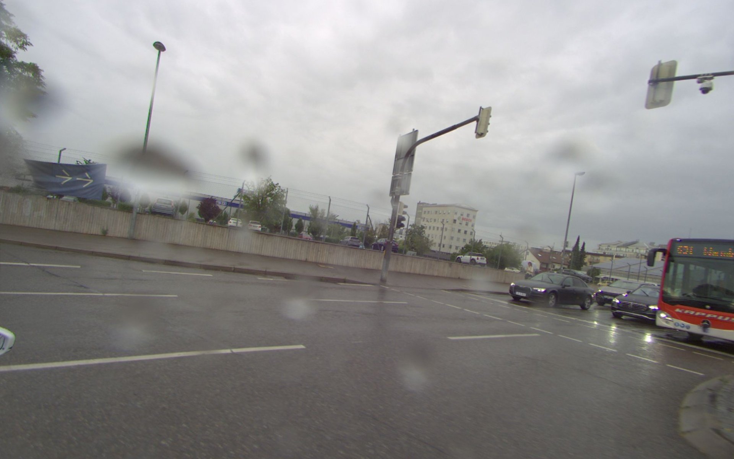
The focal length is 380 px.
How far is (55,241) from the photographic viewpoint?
1254 centimetres

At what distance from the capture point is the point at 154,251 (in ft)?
43.5

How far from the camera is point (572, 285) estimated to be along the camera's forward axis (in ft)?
55.0

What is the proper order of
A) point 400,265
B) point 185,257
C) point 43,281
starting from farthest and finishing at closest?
1. point 400,265
2. point 185,257
3. point 43,281

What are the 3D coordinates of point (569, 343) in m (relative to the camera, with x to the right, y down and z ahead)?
(4.26, 2.12, 8.01)

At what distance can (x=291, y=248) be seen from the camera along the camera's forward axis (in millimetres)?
16892

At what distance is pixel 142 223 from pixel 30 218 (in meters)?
4.38

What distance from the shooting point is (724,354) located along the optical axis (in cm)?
970

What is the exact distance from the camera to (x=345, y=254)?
17.8 meters

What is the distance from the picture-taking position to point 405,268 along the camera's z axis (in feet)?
64.3

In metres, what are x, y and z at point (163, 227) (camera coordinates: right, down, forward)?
(-8.75, -0.51, 16.11)

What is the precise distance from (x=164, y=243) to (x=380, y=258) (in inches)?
382

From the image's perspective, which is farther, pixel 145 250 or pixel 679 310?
pixel 145 250

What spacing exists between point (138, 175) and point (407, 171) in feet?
36.9

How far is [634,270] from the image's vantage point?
1226 inches

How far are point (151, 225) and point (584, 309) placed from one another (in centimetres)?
1937

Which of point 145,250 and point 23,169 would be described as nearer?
point 145,250

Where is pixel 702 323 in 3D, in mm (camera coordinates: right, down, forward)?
(9152, 2194, 10359)

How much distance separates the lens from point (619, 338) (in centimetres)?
961

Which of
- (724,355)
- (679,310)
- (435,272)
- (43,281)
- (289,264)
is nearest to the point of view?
(43,281)

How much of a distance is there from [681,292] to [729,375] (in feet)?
20.4

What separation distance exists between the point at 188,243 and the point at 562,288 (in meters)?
16.2

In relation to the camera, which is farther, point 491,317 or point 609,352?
point 491,317
